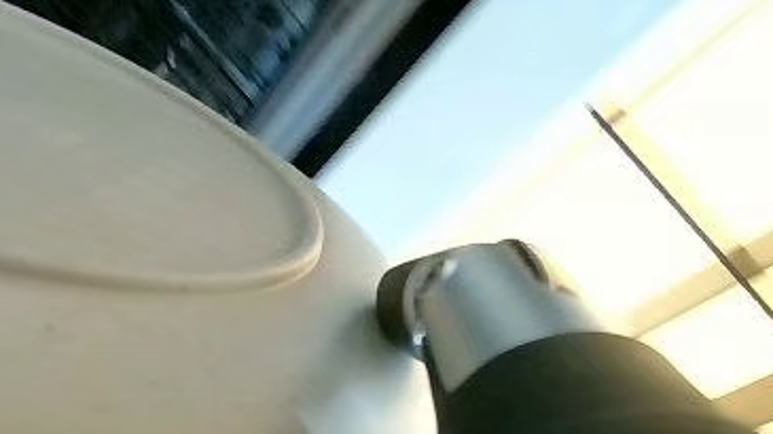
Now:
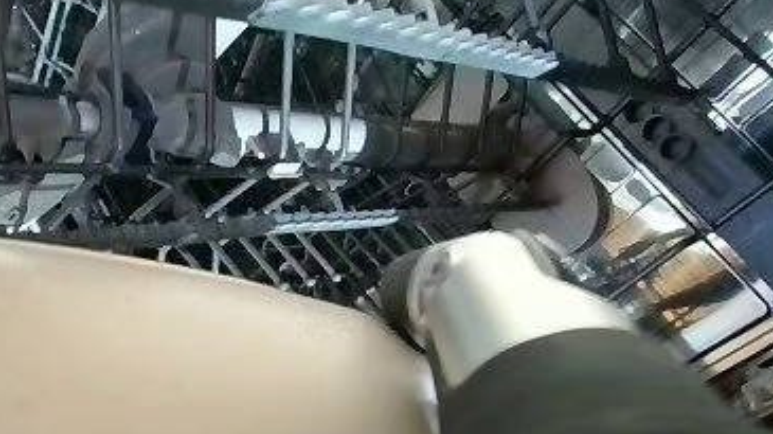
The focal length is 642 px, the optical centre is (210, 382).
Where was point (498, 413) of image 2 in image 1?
on the gripper
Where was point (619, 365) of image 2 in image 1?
on the gripper
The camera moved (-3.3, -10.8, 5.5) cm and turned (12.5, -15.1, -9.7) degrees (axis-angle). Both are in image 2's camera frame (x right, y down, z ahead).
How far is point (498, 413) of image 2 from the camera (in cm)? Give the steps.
Match in image 1: it moves with the camera, so can't triangulate
Depth: about 6.3 cm
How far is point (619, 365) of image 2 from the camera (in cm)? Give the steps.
Match in image 1: it moves with the camera, so can't triangulate
Depth: about 6.2 cm
